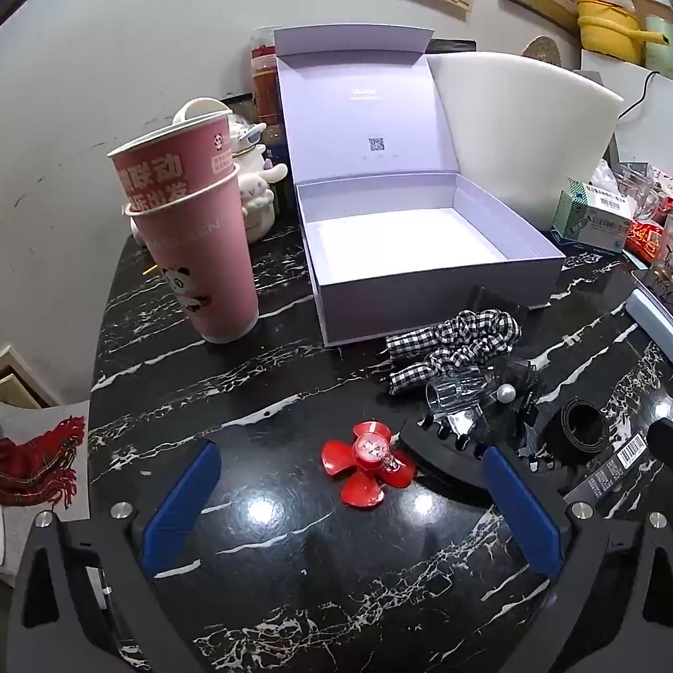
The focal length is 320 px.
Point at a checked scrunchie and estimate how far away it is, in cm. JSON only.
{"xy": [459, 337], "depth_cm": 20.2}
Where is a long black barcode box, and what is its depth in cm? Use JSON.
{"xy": [609, 469], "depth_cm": 13.5}
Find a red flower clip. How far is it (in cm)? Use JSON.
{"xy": [368, 464], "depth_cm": 15.8}
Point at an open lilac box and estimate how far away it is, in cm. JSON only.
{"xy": [433, 290], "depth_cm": 22.9}
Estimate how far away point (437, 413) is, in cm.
19.4
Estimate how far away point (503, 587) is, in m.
0.124
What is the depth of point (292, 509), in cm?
16.6
